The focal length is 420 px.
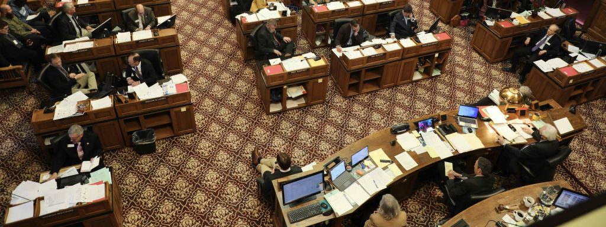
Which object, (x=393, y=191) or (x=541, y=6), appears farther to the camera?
(x=541, y=6)

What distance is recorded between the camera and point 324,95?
826 centimetres

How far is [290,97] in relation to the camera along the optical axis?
324 inches

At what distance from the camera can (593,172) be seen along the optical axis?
7.22 metres

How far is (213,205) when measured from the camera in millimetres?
6379

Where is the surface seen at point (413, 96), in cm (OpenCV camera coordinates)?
(231, -37, 875)

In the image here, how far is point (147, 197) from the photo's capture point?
6.43 m

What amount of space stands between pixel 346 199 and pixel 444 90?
4590 mm

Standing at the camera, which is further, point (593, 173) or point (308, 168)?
point (593, 173)

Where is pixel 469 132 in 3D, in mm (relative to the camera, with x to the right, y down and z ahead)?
(2653, 306, 6648)

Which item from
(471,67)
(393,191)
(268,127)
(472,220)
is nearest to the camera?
(472,220)

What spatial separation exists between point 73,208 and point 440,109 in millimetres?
6631

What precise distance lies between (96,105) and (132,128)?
71 cm

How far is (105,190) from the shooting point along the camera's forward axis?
5.40 meters

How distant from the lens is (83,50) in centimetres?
774

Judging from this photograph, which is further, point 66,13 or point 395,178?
point 66,13

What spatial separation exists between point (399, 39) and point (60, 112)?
6.32 m

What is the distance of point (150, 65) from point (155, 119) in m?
0.96

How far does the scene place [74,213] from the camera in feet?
17.1

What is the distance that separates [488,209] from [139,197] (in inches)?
197

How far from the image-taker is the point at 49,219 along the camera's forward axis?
5.13 metres

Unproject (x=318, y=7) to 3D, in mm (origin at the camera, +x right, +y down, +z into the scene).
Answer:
(355, -2394, 9461)

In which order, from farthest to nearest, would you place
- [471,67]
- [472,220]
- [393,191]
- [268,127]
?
1. [471,67]
2. [268,127]
3. [393,191]
4. [472,220]
